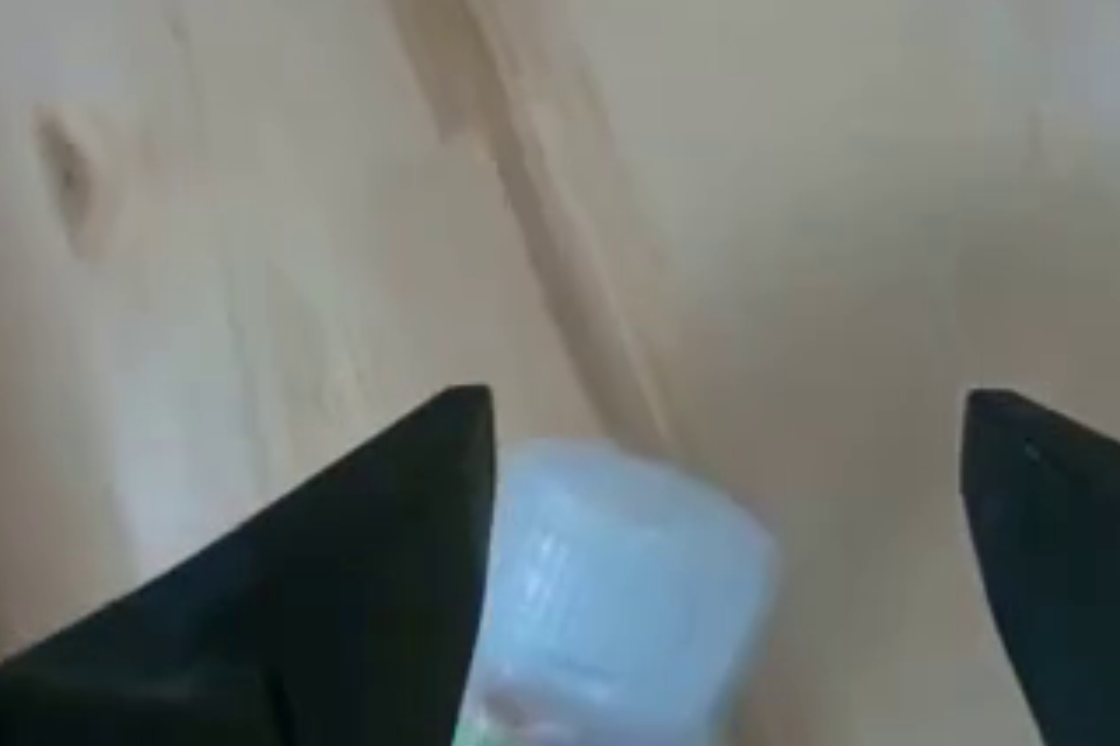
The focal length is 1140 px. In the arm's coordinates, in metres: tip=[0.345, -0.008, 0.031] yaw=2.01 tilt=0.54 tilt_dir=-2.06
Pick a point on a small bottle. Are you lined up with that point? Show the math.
Small bottle: pixel (631, 562)
Spot straight below the gripper: (798, 414)
Gap right in the picture: about -0.020 m
Gap up in the picture: about -0.018 m
Picture right, in the arm's axes = (cos(yaw), sin(yaw)) = (cos(2.01), sin(2.01)) = (-0.425, 0.905)
Picture up, in the arm's axes = (-sin(yaw), cos(yaw)) = (-0.905, -0.425)
Move = gap right * picture right + gap up * picture up = -0.020 * (-0.425, 0.905) + (-0.018) * (-0.905, -0.425) = (0.025, -0.010) m
New position = tip + move = (0.345, -0.008) + (0.025, -0.010) = (0.370, -0.018) m
Length of the move = sqrt(0.025^2 + (-0.010)^2) = 0.027 m
Lined up (within 0.02 m)? 0.027 >= 0.02, so no
